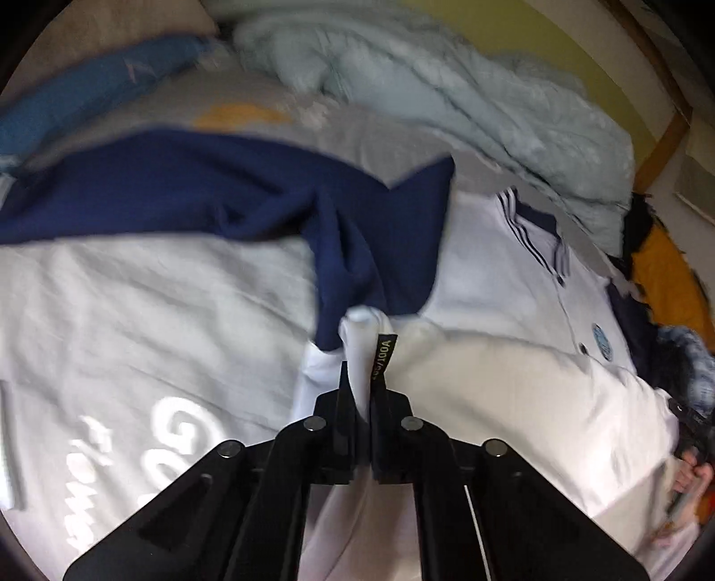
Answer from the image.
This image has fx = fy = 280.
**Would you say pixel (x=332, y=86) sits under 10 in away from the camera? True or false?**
False

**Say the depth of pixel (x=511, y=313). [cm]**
Approximately 22 cm.

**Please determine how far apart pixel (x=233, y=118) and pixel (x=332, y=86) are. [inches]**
The distance is about 9 in.

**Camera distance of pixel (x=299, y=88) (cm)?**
I'd estimate 38 cm.

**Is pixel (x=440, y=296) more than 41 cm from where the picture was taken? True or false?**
False

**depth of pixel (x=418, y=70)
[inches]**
Close to 14 in.

